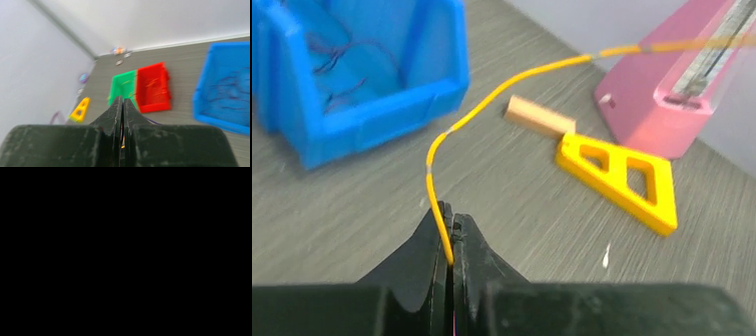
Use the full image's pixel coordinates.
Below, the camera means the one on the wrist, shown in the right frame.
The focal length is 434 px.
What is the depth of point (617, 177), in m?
0.42
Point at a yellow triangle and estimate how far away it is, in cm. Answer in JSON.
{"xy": [622, 174], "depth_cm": 42.7}
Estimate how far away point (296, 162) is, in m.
0.33
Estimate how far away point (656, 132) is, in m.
0.46
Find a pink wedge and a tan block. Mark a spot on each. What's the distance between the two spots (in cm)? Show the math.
Pink wedge: pixel (689, 60), depth ~ 42.6 cm
Tan block: pixel (541, 114), depth ~ 45.1 cm
Gap in the image plane ~ 15.2 cm
Depth gap = 45.1 - 42.6 = 2.5 cm
Distance = sqrt(gap in the image plane**2 + depth gap**2) = sqrt(15.2**2 + 2.5**2) = 15.4 cm
